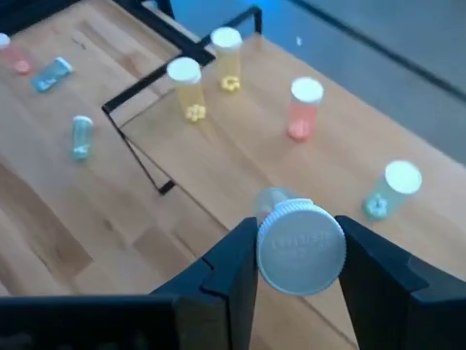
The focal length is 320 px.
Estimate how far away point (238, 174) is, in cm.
28.9
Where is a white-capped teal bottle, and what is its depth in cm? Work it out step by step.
Position in the image: (82, 122)
Edges: (81, 160), (83, 116)
Span in pixels = sqrt((83 - 81)^2 + (160 - 116)^2) = 44 px
Real span ≈ 6.5 cm
Distance from the camera = focal length * real span / span in pixels = 320 * 6.5 / 44 = 47.3 cm
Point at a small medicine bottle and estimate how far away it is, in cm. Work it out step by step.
Position in the image: (183, 68)
Edges: (176, 94), (200, 84)
Span in pixels = sqrt((200 - 176)^2 + (94 - 84)^2) = 26 px
Real span ≈ 2.3 cm
Distance from the camera = focal length * real span / span in pixels = 320 * 2.3 / 26 = 28.3 cm
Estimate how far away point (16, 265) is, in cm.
38.1
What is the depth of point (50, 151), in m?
0.46
